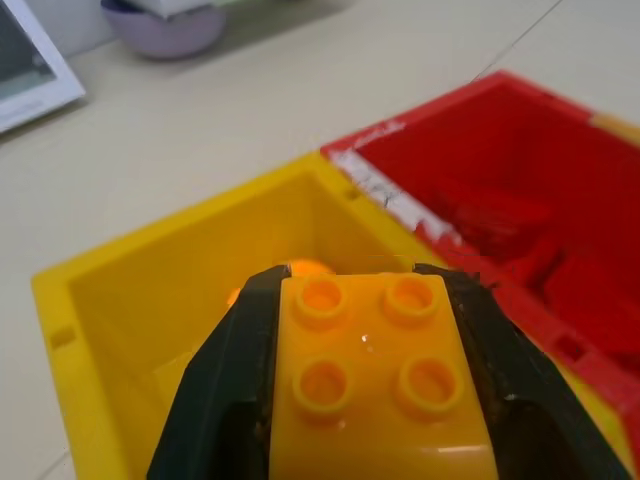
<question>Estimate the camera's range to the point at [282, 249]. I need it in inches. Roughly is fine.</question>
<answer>Its depth is about 7in.</answer>
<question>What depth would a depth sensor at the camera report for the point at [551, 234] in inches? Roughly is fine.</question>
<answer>Around 8in.</answer>
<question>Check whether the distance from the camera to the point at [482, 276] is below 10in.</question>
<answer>Yes</answer>
